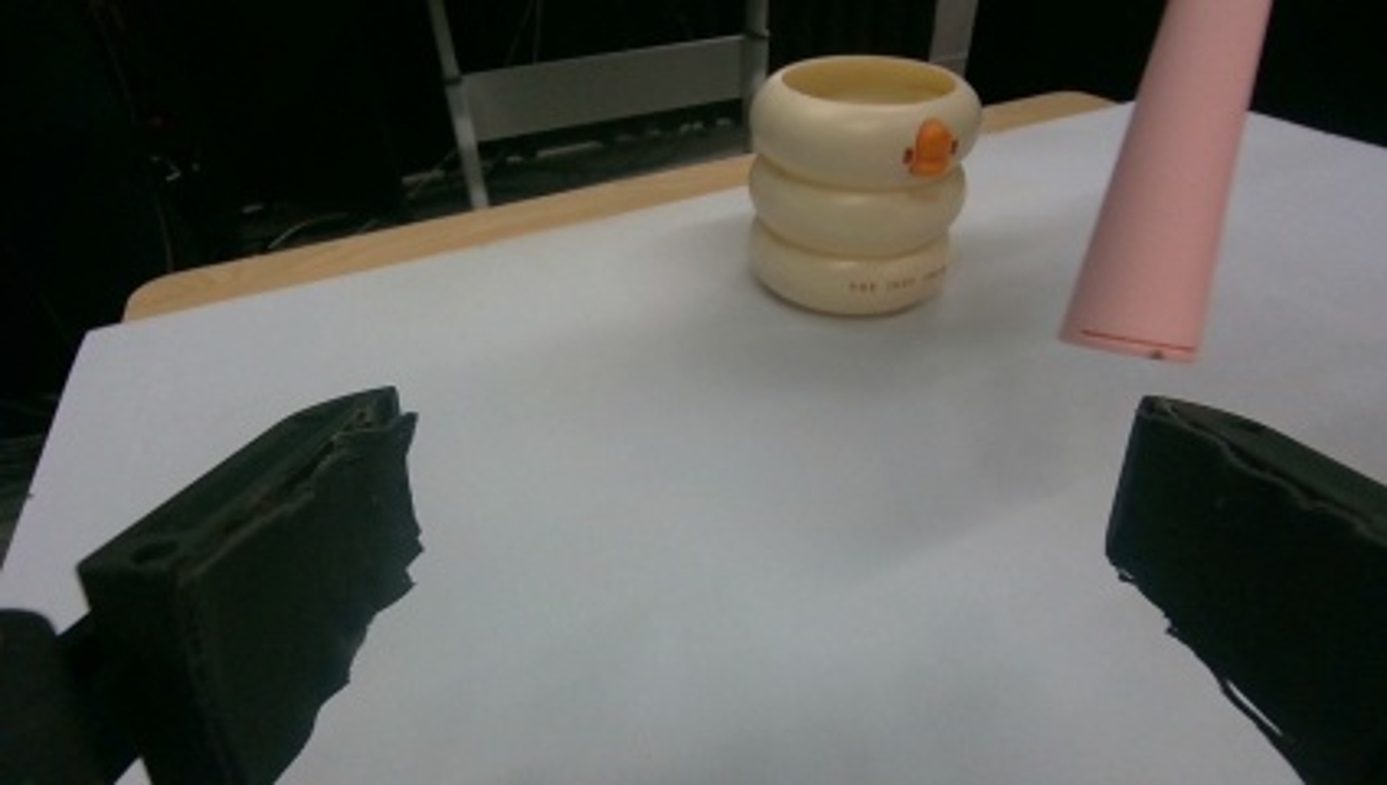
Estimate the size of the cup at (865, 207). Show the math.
Actual size ~ 12.8 cm
Edges: (865, 57), (865, 312)
Size in pixels = 312 - 57 = 255 px
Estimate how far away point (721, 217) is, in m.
0.44
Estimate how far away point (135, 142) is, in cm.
113.3
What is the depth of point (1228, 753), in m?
0.18
